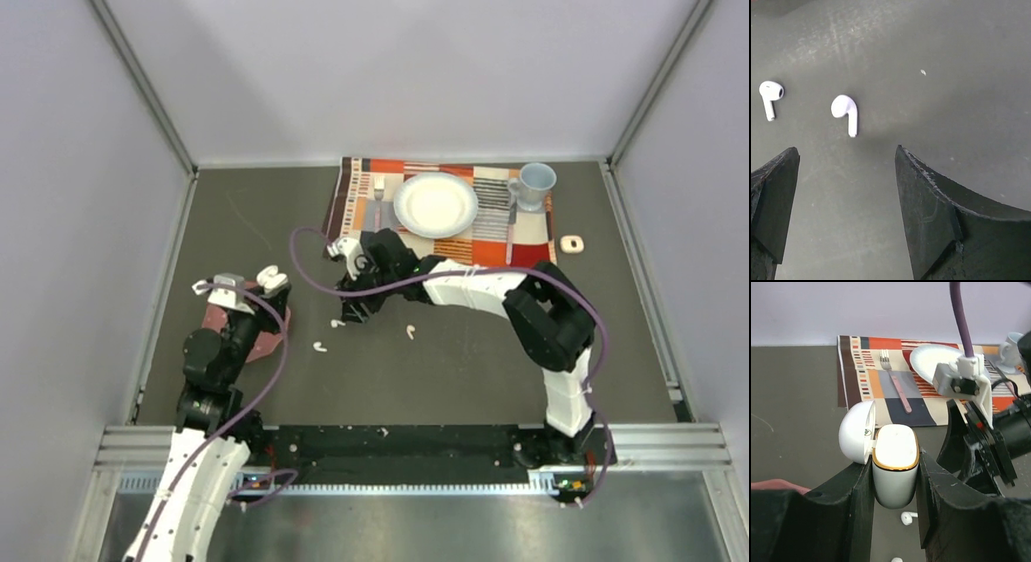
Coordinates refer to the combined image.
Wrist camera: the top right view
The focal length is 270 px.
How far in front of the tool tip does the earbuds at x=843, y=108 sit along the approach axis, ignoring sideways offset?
52 millimeters
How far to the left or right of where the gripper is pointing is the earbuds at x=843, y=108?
3 millimeters left
